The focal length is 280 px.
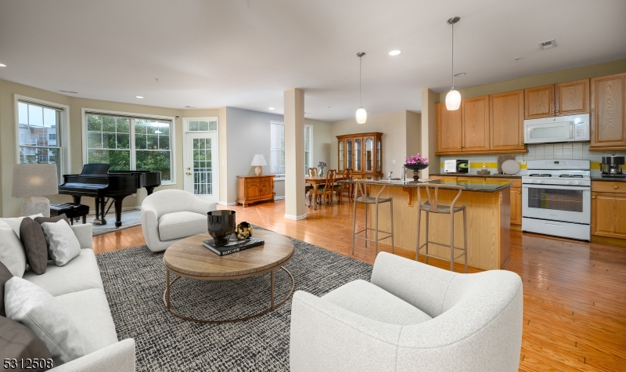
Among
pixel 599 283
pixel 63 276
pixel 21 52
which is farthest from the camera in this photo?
pixel 21 52

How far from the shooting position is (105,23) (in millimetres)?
2928

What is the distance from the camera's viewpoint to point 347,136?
28.7 feet

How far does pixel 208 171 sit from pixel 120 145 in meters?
2.06

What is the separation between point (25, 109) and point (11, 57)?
5.97 feet

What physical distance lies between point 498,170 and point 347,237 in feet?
10.5

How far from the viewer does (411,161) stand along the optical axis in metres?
3.37

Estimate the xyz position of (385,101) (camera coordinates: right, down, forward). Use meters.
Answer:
(1.71, -2.00, 6.68)

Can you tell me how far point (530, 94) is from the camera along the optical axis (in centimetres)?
457

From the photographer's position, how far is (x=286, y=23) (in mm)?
2949

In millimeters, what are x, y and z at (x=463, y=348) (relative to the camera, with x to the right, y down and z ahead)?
(377, 406, 707)

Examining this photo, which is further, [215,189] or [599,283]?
[215,189]

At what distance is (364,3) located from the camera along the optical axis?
2.61 metres

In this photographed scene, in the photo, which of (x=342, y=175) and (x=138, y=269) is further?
(x=342, y=175)

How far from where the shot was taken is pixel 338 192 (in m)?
7.72

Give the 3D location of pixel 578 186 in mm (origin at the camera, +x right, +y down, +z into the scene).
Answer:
(3678, 0, 3906)

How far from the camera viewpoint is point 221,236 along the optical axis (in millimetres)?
2348

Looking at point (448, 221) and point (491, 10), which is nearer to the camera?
point (491, 10)

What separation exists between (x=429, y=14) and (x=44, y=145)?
6948mm

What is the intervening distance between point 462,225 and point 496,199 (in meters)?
0.47

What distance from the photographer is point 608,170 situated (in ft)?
13.1

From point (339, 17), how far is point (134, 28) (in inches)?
86.8

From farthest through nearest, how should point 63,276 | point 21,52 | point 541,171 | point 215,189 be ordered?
point 215,189
point 541,171
point 21,52
point 63,276
